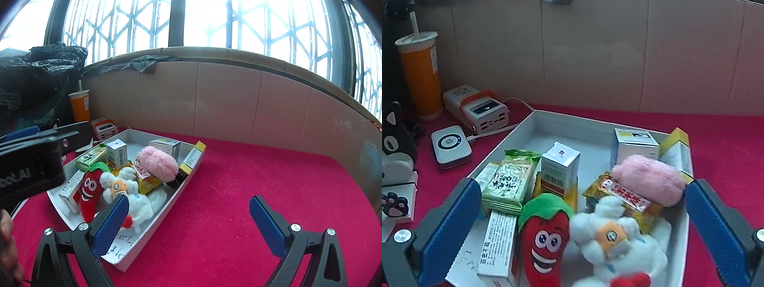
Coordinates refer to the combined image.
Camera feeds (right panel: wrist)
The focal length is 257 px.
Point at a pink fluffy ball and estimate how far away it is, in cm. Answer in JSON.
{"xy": [649, 179], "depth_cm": 23.6}
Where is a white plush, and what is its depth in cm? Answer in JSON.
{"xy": [619, 248], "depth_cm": 19.5}
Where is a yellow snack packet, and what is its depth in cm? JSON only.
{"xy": [626, 198], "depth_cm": 24.5}
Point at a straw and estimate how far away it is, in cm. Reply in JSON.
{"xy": [414, 24], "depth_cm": 41.5}
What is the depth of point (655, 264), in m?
0.195
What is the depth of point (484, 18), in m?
0.457
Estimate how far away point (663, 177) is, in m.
0.234
